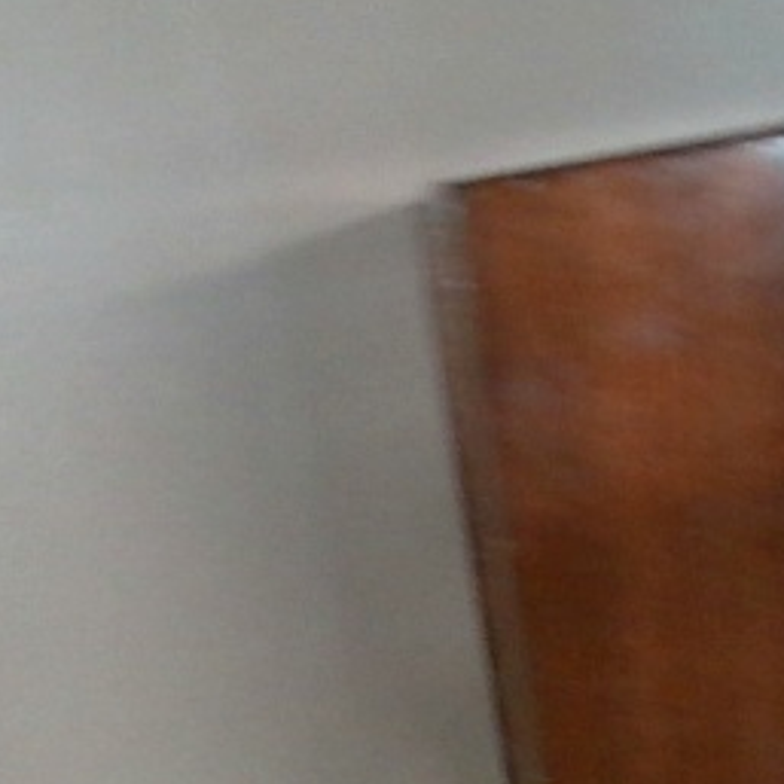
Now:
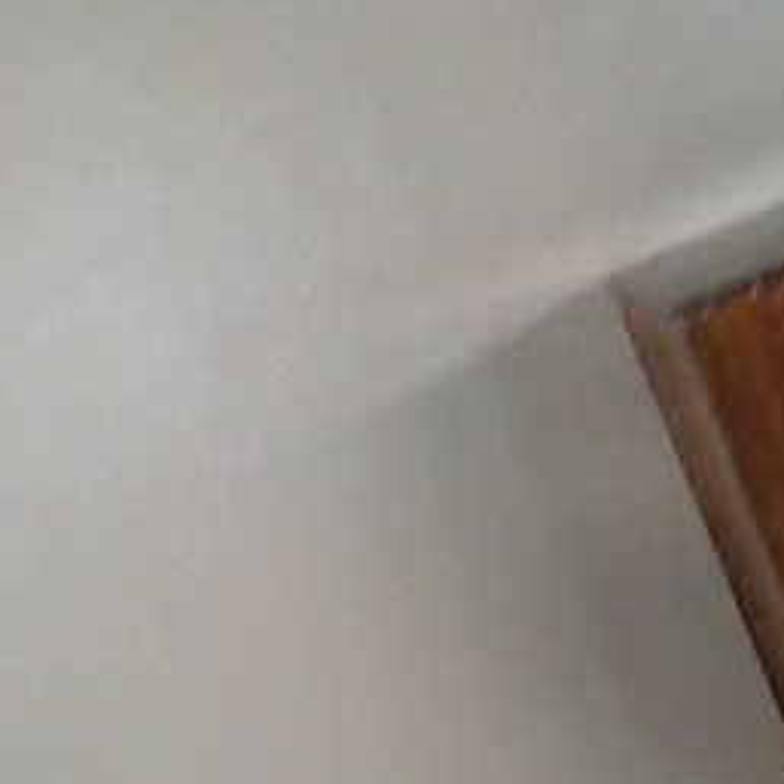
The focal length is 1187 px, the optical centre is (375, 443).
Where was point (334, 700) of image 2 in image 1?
[54, 570]
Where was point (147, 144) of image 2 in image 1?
out of view
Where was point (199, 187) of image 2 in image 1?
[29, 10]
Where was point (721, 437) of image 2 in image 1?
[467, 322]
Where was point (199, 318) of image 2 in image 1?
[0, 145]
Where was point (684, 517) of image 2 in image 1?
[441, 456]
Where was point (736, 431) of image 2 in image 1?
[482, 318]
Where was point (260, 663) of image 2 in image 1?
out of view
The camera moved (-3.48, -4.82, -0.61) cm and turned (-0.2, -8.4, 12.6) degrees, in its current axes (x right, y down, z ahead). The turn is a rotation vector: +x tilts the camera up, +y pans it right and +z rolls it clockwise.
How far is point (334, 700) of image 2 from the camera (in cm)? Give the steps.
In image 1: (54, 570)
Lens distortion: small
With the camera's turn undone = (54, 570) rotated by (0.2, 8.4, -12.6) degrees = (267, 609)
Disparity in y = 609 − 700 = -91 px
Pixels from centre = 609 − 443 = 166 px
Depth = (focal length × move down − pixels from centre × move ahead) ÷ disparity = (1187 × (-4.82) − 166 × (-0.61)) ÷ (-91) = (-5721.34 − (-101.26)) ÷ (-91) = -5620.08 ÷ (-91) = 61.8 cm
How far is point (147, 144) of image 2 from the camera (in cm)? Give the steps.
In image 1: out of view, so can't triangulate
Depth ≈ 57.2 cm
